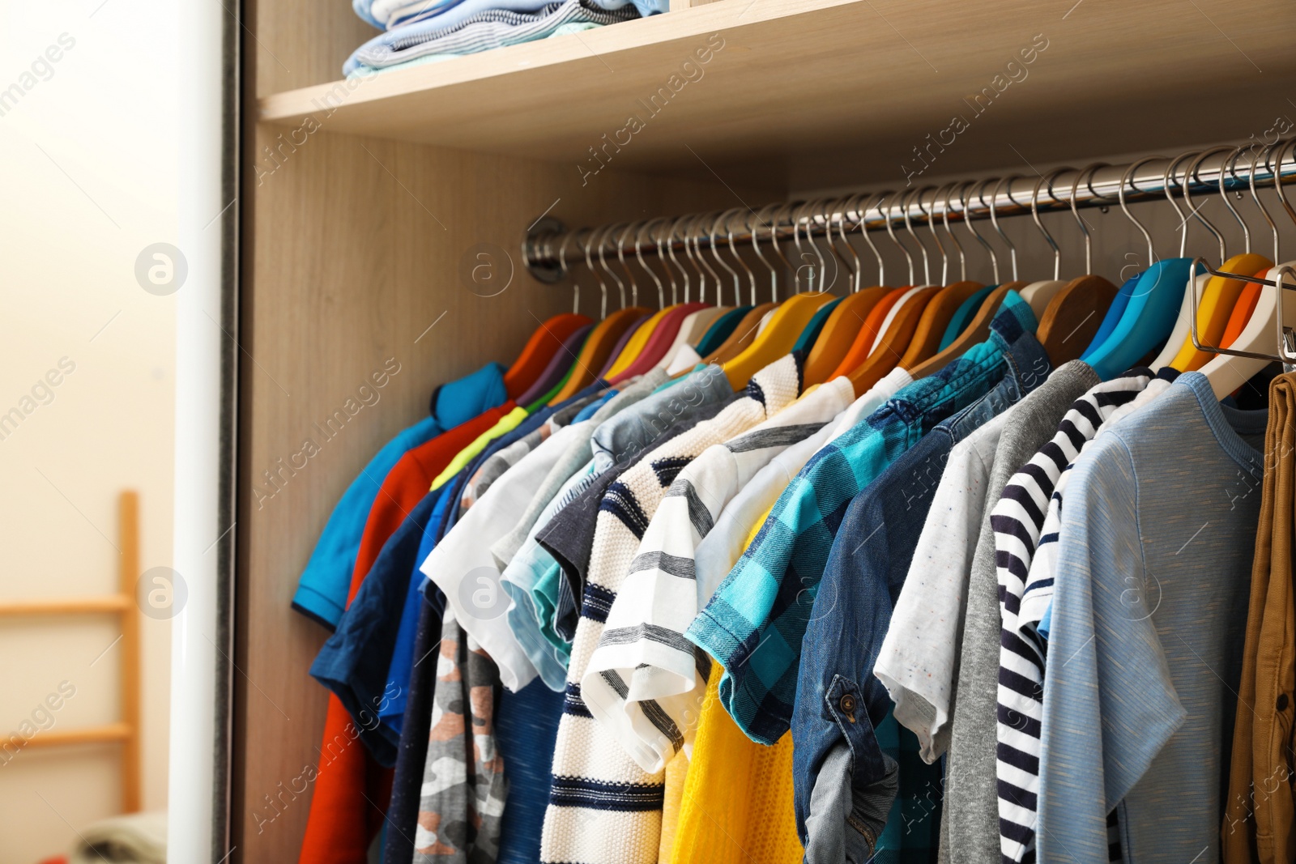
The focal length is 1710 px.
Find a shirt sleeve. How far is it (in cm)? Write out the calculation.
Pixel: (933, 604)
Endpoints: (923, 757), (962, 443)
Apparent size = √((962 − 923)² + (757 − 443)²) = 316 px
True size ≈ 15.7 cm
Distance = focal length × true size / apparent size = 1710 × 15.7 / 316 = 85.0 cm
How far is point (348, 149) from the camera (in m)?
1.209
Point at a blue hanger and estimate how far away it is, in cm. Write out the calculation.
Pixel: (1142, 304)
Endpoints: (1114, 377), (1163, 157)
Apparent size = √((1163 − 1114)² + (377 − 157)²) = 225 px
True size ≈ 12.9 cm
Distance = focal length × true size / apparent size = 1710 × 12.9 / 225 = 98.0 cm
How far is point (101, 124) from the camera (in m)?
1.116
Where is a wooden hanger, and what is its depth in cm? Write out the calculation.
Pixel: (1075, 297)
Endpoints: (1064, 362), (1095, 162)
Apparent size = √((1095 − 1064)² + (362 − 162)²) = 202 px
True size ≈ 11.9 cm
Distance = focal length × true size / apparent size = 1710 × 11.9 / 202 = 100.7 cm
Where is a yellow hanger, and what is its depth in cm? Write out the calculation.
Pixel: (1217, 287)
Endpoints: (1204, 364), (1225, 146)
Apparent size = √((1225 − 1204)² + (364 − 146)²) = 219 px
True size ≈ 12.2 cm
Distance = focal length × true size / apparent size = 1710 × 12.2 / 219 = 95.3 cm
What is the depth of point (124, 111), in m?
1.118
